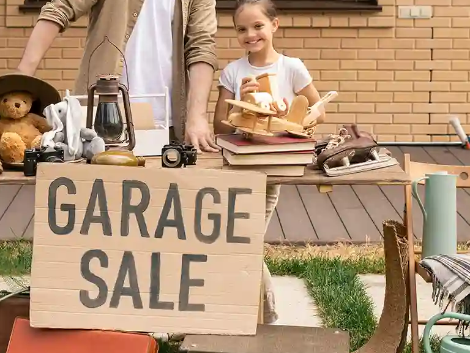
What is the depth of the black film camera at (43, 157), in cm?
382.0
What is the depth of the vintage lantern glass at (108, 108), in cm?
387.3
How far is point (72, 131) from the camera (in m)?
3.875
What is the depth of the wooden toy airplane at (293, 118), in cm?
381.2
